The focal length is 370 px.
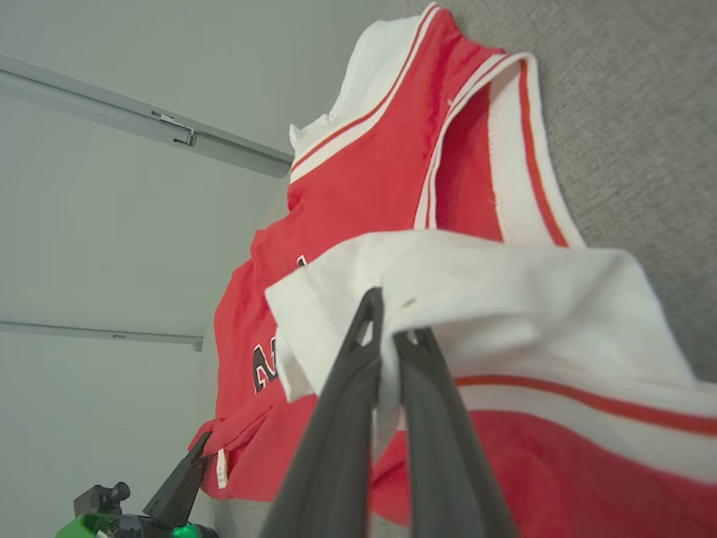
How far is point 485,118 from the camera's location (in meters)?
0.137

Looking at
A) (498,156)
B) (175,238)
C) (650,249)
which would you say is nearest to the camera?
(650,249)

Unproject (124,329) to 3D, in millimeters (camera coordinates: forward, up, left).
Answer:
(1228, -198, 766)

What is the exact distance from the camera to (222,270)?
1.033 metres

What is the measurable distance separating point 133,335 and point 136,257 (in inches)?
18.75

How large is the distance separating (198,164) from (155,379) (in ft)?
3.307

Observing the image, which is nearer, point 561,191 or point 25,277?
point 561,191

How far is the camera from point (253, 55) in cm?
56.5

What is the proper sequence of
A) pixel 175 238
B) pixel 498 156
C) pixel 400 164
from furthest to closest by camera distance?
1. pixel 175 238
2. pixel 400 164
3. pixel 498 156

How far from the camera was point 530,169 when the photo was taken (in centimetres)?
11.9

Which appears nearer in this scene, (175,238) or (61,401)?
(175,238)

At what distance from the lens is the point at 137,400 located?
1.380 metres

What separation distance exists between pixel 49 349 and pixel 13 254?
1.631ft

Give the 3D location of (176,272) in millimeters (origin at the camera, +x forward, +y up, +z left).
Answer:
(1012, -9, 489)

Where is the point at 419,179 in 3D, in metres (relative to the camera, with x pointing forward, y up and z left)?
(0.162, 0.040, -0.027)

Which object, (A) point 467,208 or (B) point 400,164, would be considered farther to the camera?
(B) point 400,164

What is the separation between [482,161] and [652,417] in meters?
0.095

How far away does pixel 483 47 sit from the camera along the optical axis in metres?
0.143

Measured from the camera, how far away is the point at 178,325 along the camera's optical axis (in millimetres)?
1276

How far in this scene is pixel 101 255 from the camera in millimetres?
908

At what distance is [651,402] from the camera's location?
0.262 feet

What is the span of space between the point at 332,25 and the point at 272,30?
8.8 centimetres

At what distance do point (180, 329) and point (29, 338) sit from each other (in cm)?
44.2
